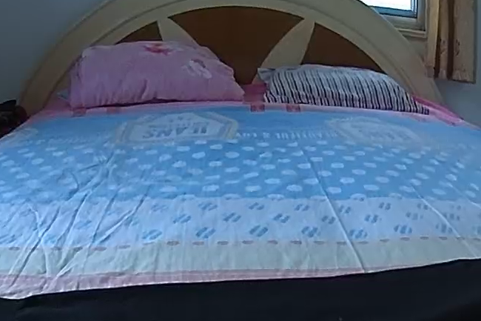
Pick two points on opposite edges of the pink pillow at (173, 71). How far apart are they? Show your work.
True span ≈ 57.6 cm
Endpoints: (70, 76), (230, 69)
Apparent span = √((230 − 70)² + (76 − 69)²) = 160 px
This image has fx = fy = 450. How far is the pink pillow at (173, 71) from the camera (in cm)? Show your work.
Distance from the camera = focal length × true span / apparent span = 450 × 57.6 / 160 = 162.0 cm
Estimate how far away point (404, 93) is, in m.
1.542
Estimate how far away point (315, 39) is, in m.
1.798
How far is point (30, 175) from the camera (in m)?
0.888
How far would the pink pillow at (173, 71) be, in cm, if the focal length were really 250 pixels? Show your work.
Distance from the camera = focal length × true span / apparent span = 250 × 57.6 / 160 = 90.0 cm
